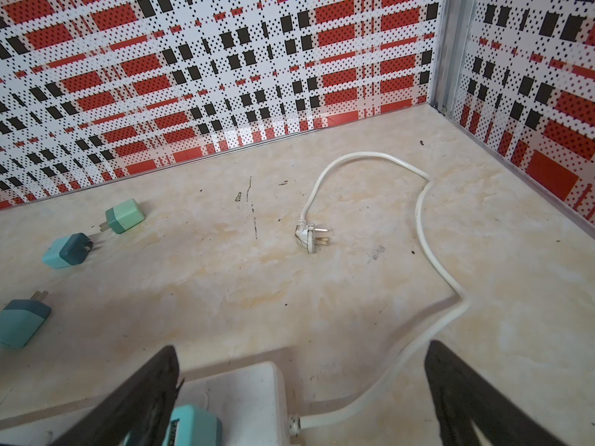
Give me the position of the teal plug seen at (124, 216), taking the gripper's closed fingertip point as the reference, in centimetres along the camera axes (x forward, y left, z up).
29.5, 27.1, 5.2
